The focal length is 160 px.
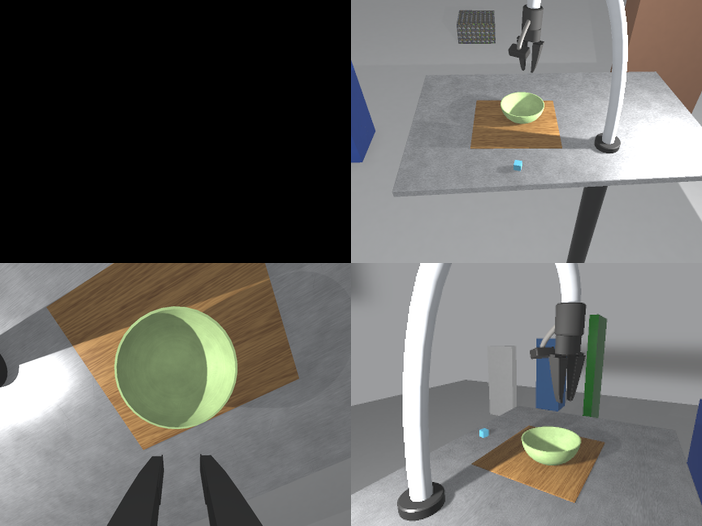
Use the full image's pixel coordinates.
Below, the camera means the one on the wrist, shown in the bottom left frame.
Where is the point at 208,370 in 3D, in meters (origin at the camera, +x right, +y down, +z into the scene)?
(0.055, -0.039, 0.270)

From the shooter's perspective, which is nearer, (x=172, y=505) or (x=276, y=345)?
(x=276, y=345)

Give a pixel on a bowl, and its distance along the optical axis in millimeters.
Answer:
(175,367), 278 millimeters

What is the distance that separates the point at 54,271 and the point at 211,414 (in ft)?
1.032

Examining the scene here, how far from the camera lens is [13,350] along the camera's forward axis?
275 mm

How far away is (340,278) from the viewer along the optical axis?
9.68 inches

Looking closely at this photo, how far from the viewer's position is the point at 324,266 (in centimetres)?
24.1

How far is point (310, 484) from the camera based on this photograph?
1479mm

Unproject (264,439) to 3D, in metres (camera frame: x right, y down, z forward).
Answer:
(0.180, 0.091, 0.329)

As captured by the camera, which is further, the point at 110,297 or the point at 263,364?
the point at 263,364

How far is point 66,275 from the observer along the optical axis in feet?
0.799

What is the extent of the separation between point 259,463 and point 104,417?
13.11 inches

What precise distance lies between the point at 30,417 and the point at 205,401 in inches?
13.07

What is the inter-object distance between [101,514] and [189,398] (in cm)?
36.0

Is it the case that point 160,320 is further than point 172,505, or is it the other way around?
point 172,505

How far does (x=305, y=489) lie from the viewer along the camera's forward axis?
4.907 feet

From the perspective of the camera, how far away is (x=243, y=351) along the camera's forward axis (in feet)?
0.901

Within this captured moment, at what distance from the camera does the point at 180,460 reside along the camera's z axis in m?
0.343
